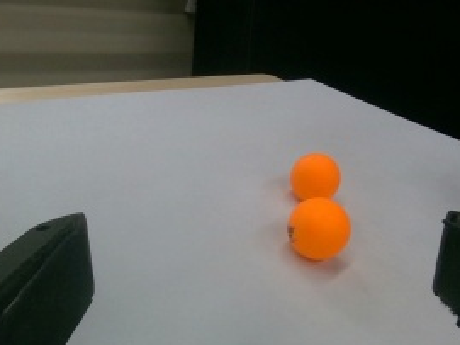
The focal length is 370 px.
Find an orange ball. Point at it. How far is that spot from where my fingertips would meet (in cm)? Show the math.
Where the fingertips would meet: pixel (257, 228), depth ≈ 11.4 cm
Orange ball: pixel (319, 221), depth ≈ 22.2 cm
Ahead = object depth - fingertip depth = 22.2 - 11.4 = 10.8 cm
Right of the fingertips ≈ 4.7 cm
Down from the fingertips ≈ 0.3 cm
Straight-line distance = √(ahead² + right² + down²) = √(10.8² + 4.7² + 0.3²) = 11.8 cm
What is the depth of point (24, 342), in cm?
6.3
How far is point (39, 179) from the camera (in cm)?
26.6
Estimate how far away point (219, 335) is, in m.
0.184
